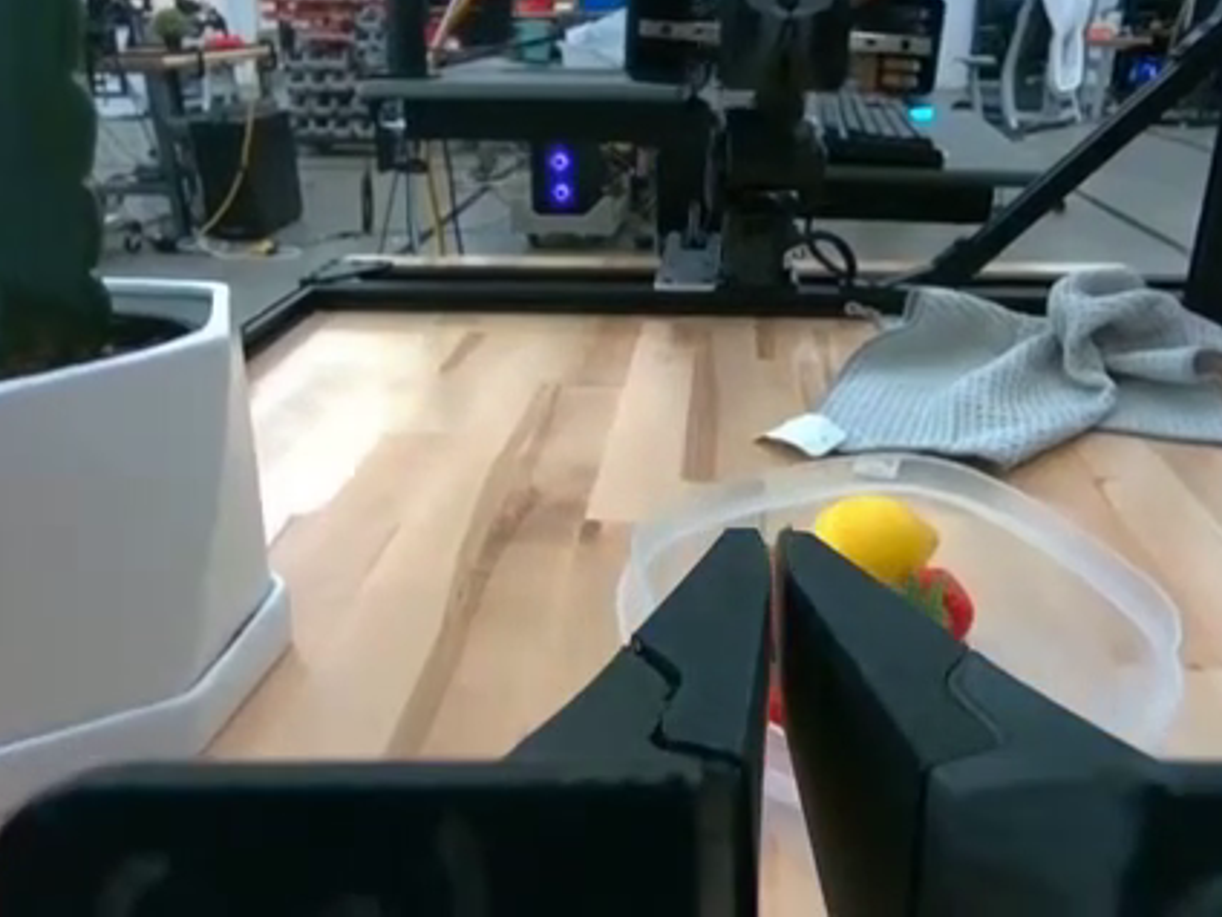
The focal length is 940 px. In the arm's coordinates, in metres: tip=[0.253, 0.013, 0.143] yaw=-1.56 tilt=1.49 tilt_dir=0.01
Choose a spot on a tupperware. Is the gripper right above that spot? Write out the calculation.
Tupperware: at (1067, 572)
Spot straight below the gripper: below the picture
Gap right in the picture ≈ 0.153 m
Gap up in the picture ≈ 0.242 m
Picture right, in the arm's axes = (cos(yaw), sin(yaw)) = (cos(-1.56), sin(-1.56)) = (0.011, -1.000)
Picture up, in the arm's axes = (-sin(yaw), cos(yaw)) = (1.000, 0.011)
Move = gap right · picture right + gap up · picture up = 0.153 · (0.011, -1.000) + 0.242 · (1.000, 0.011) = (0.244, -0.150) m
New position = tip + move = (0.253, 0.013) + (0.244, -0.150) = (0.497, -0.137) m
Length of the move = √(0.244² + (-0.150)²) = 0.286 m
Lined up (within 0.02 m)? 0.286 ≥ 0.02, so no
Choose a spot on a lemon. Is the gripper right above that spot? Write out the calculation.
Lemon: at (880, 543)
Spot straight below the gripper: below the picture
Gap right in the picture ≈ 0.063 m
Gap up in the picture ≈ 0.214 m
Picture right, in the arm's axes = (cos(yaw), sin(yaw)) = (cos(-1.56), sin(-1.56)) = (0.011, -1.000)
Picture up, in the arm's axes = (-sin(yaw), cos(yaw)) = (1.000, 0.011)
Move = gap right · picture right + gap up · picture up = 0.063 · (0.011, -1.000) + 0.214 · (1.000, 0.011) = (0.215, -0.061) m
New position = tip + move = (0.253, 0.013) + (0.215, -0.061) = (0.468, -0.048) m
Length of the move = √(0.215² + (-0.061)²) = 0.223 m
Lined up (within 0.02 m)? 0.223 ≥ 0.02, so no
